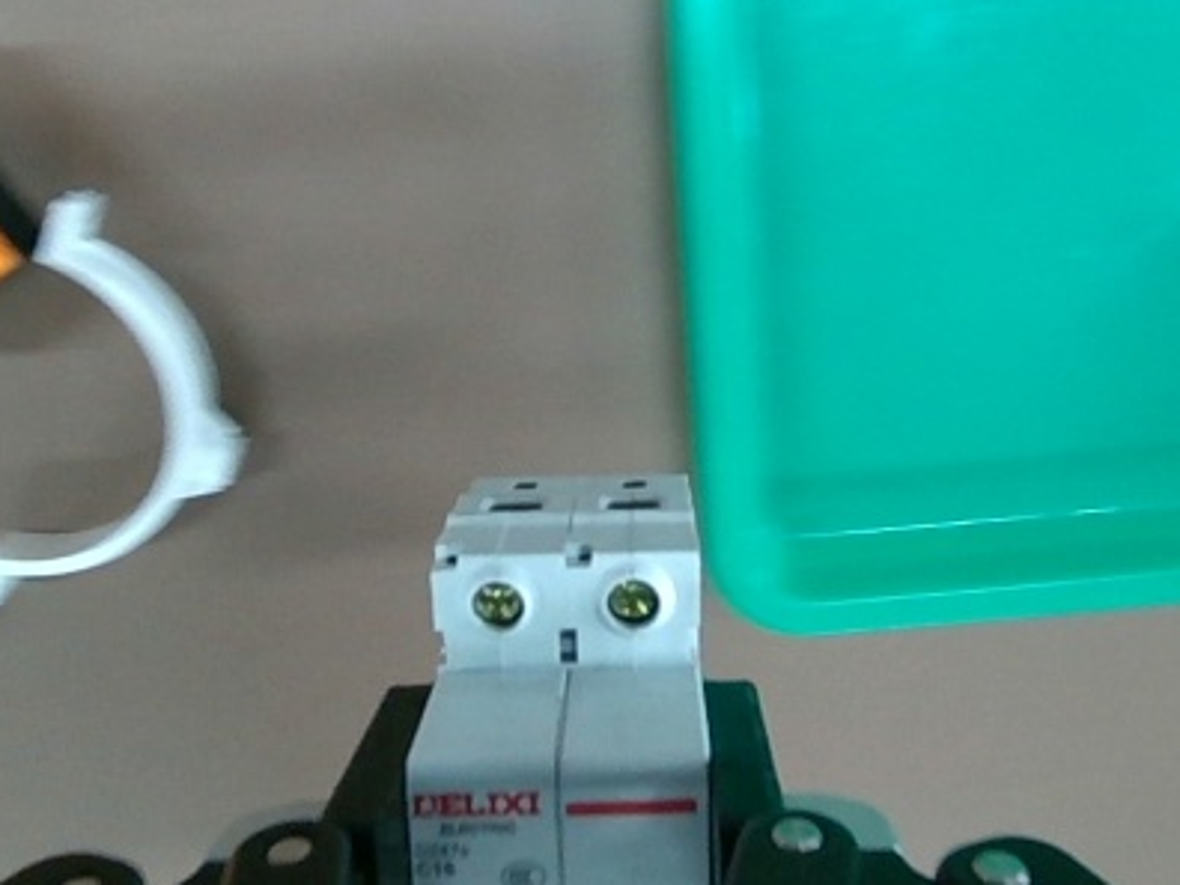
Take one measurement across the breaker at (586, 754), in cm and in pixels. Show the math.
Real size ≈ 3.5 cm
Opposite edges: (410, 762), (708, 750)
Size in the image = sqrt((708 - 410)^2 + (762 - 750)^2) = 298 px
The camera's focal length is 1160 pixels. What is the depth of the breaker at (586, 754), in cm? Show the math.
Distance from the camera = focal length * real size / size in the image = 1160 * 3.5 / 298 = 13.6 cm
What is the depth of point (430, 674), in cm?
43.6
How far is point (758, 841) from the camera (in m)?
0.12
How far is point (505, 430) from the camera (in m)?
0.41
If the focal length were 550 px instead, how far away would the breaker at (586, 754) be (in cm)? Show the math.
Distance from the camera = focal length * real size / size in the image = 550 * 3.5 / 298 = 6.5 cm
